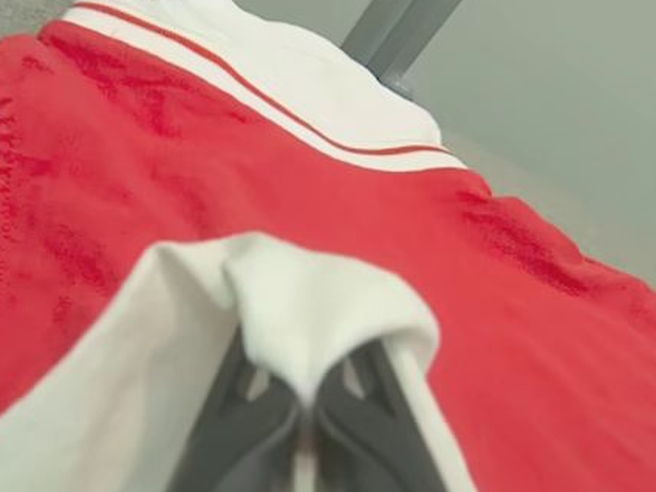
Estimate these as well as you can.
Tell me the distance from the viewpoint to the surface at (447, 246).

25.0 cm

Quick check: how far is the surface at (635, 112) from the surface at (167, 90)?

55.9 cm

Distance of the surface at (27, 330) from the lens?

14.6 cm

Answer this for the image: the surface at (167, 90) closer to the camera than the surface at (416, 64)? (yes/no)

yes

